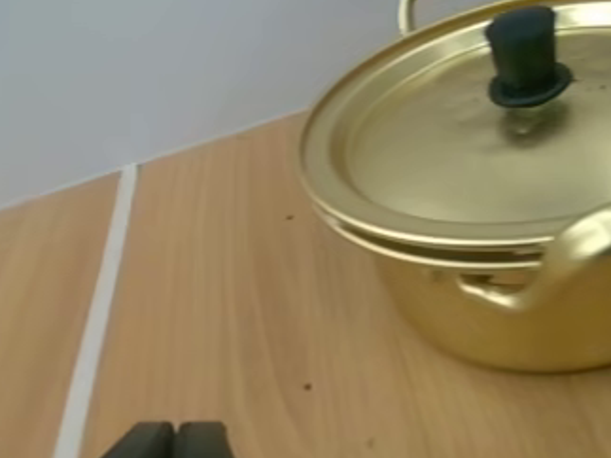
Query: how far away is the spot at (271, 175) from the spot at (118, 290)
A) 29.5 cm
B) 18.2 cm
C) 11.3 cm
Result: C) 11.3 cm
Query: Is the spot at (608, 178) more in the foreground than the spot at (594, 229)?
A) No
B) Yes
Result: A) No
Query: What's the depth to the spot at (118, 290)?
A) 18.9 cm
B) 38.2 cm
Result: B) 38.2 cm
Query: Can you tell how far the spot at (545, 95) is from the camera?
A) 14.0 cm
B) 25.1 cm
Result: B) 25.1 cm
